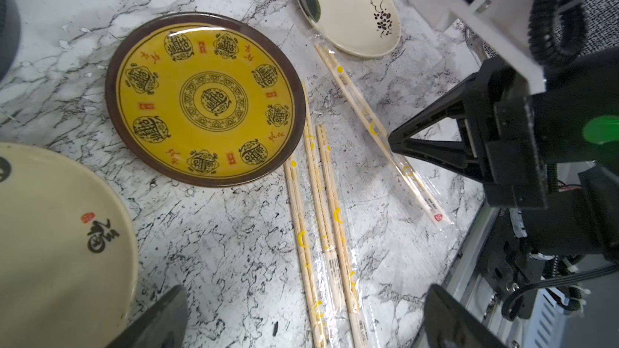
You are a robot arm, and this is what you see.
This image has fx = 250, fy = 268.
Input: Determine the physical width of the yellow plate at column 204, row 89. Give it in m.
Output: Approx. 0.146 m.
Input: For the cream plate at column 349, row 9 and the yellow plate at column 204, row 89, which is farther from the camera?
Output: The cream plate.
